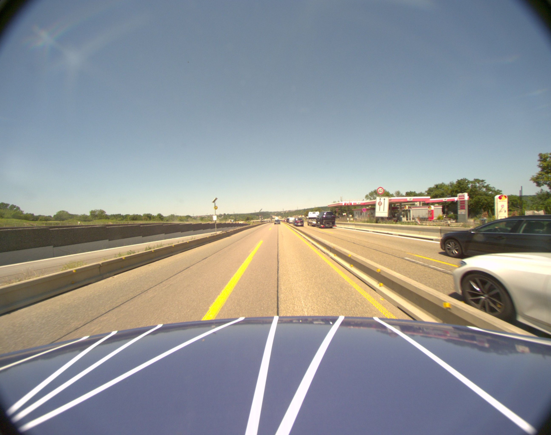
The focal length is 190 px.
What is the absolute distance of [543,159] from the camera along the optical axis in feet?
70.4

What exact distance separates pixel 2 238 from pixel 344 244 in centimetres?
4354

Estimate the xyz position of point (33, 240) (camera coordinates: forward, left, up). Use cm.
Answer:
(2930, 3689, -320)

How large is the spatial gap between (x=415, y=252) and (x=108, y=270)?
1162 centimetres

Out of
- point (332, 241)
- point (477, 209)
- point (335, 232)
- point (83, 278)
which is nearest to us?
point (83, 278)

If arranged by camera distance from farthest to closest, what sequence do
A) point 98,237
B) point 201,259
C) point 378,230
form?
point 98,237
point 378,230
point 201,259

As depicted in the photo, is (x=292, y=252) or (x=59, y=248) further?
(x=59, y=248)

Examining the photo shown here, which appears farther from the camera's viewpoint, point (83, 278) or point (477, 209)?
point (477, 209)

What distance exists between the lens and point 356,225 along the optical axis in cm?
2234

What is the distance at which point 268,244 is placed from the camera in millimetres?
12226

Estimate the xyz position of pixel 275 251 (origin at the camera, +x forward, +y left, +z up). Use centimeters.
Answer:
(942, 3, -156)

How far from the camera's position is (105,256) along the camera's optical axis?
26.3 metres

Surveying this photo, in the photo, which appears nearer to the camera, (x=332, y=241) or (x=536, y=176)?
(x=332, y=241)

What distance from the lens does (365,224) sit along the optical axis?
19971mm

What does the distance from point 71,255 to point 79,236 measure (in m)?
8.07

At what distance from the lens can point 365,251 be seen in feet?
29.6

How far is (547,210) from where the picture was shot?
40.7 meters

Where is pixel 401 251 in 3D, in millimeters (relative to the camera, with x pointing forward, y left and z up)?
(8806, -5659, -1452)

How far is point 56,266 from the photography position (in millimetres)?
20523

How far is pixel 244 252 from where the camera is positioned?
390 inches

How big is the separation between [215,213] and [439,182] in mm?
86178

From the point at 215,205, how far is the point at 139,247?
2783cm

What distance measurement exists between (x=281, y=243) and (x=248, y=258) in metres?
4.63
